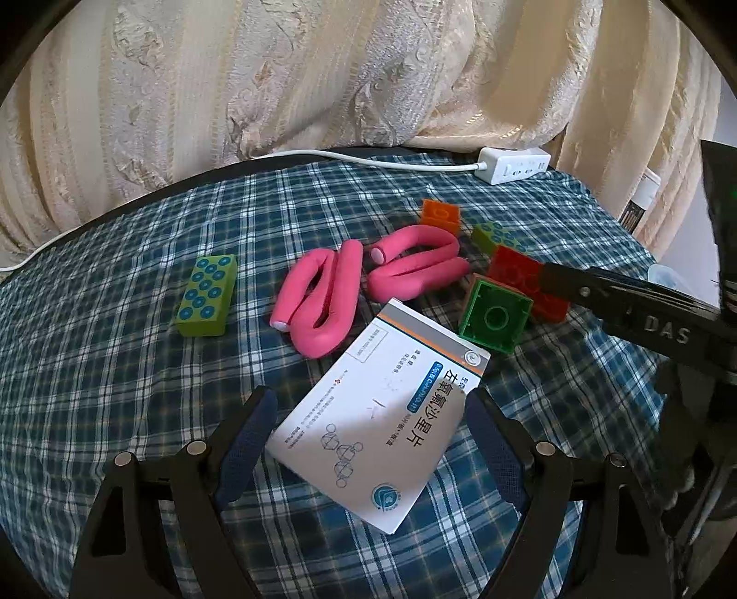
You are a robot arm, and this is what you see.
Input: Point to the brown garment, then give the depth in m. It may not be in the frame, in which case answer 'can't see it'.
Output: can't see it
Input: Is there a white medicine box in this image? Reply YES or NO.
Output: YES.
Input: I want to know how far the spot at pixel (x=468, y=110) is from the camera. [m] Answer in a sentence.
Output: The spot at pixel (x=468, y=110) sits 0.317 metres from the camera.
Input: How far would I have to move to get from the spot at pixel (x=542, y=297) to the spot at pixel (x=260, y=324) in a straight line, in m? Answer in a sentence.
Output: The 3D distance between the spot at pixel (x=542, y=297) and the spot at pixel (x=260, y=324) comes to 0.183 metres.
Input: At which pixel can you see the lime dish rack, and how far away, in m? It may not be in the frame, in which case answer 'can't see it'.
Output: can't see it
